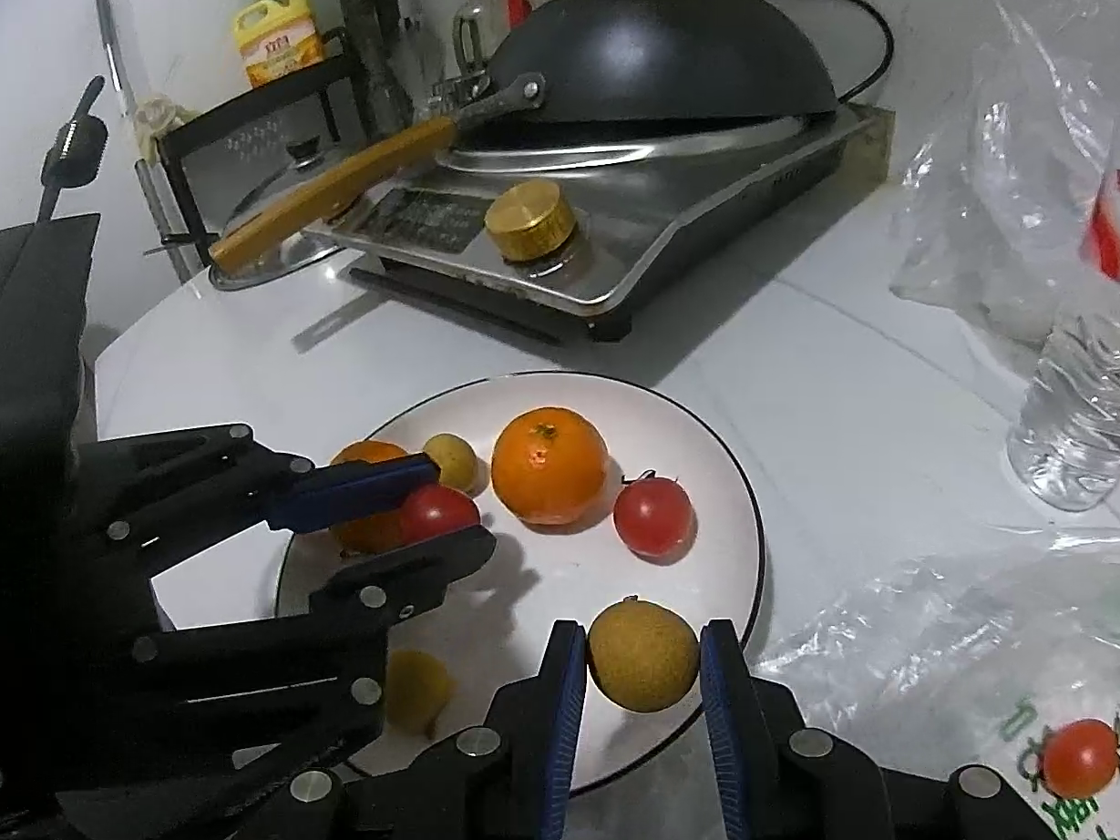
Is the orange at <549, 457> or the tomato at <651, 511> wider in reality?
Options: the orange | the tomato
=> the orange
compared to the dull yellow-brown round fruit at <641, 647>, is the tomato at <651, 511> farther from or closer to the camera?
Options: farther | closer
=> farther
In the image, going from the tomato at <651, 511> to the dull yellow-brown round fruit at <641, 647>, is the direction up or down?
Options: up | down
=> down
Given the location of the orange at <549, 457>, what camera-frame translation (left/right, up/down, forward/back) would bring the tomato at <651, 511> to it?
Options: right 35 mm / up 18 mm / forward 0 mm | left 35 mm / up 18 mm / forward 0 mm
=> left 35 mm / up 18 mm / forward 0 mm
